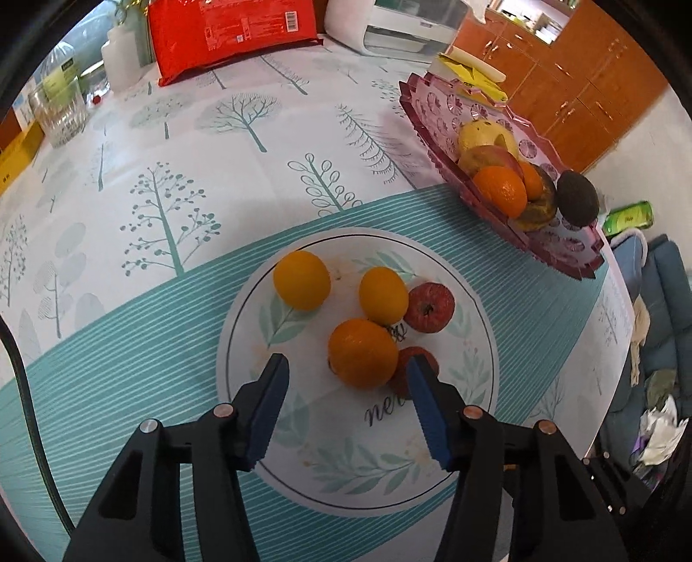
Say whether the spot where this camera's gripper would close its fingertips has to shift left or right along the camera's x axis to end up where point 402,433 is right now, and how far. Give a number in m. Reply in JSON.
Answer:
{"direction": "right", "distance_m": 0.038}

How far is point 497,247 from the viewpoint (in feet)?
0.745

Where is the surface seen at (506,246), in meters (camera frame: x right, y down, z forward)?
(0.165, -0.047, 0.232)

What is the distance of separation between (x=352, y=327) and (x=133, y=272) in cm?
15.9

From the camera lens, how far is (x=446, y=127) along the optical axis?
248 mm

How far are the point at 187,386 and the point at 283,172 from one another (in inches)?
6.92

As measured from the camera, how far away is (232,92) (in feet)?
0.765

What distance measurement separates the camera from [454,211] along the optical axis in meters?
0.229

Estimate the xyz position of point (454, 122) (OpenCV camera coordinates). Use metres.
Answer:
(0.134, -0.207, 0.253)

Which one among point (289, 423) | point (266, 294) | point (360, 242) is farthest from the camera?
point (360, 242)

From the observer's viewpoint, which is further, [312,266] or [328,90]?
[328,90]

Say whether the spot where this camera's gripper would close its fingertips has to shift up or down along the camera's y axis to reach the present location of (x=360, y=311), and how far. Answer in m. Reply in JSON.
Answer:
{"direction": "up", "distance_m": 0.023}

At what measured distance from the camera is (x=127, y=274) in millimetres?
144

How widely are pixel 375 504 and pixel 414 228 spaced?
20.9 cm

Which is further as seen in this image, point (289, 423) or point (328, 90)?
point (328, 90)

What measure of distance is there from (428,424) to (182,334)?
145 millimetres

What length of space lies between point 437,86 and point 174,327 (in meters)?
0.346

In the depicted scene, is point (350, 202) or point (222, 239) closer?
point (222, 239)

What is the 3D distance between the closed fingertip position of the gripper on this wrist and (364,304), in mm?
41

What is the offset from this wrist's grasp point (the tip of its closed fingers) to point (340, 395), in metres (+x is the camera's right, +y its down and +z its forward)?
(-0.002, 0.027, 0.022)

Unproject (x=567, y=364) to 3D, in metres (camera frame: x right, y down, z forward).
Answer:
(0.241, 0.076, 0.203)

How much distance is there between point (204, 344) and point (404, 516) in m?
0.175

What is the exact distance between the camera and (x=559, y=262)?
14.7 cm

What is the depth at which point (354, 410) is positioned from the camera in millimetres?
151

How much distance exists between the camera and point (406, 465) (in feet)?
0.473

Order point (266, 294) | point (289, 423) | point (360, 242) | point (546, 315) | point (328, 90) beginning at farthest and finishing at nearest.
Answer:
point (328, 90), point (546, 315), point (360, 242), point (266, 294), point (289, 423)

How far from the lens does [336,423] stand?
0.146 m
